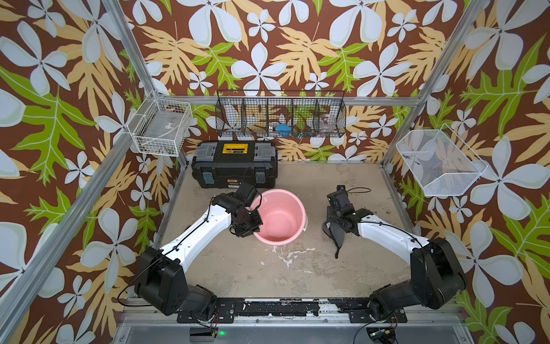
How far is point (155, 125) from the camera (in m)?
0.878
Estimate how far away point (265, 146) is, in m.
1.064
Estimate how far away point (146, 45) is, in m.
0.798
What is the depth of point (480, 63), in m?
0.689
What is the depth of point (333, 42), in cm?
78.6
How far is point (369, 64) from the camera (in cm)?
83.9
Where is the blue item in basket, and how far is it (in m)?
(284, 130), 0.962 m
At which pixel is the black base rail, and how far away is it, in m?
(224, 311), 0.754 m
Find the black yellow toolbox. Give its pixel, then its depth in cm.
(217, 164), 98.3 cm
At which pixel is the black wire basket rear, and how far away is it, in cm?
(267, 112), 98.8 cm
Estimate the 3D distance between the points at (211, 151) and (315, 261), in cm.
69.6
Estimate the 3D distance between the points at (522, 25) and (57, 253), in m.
1.323
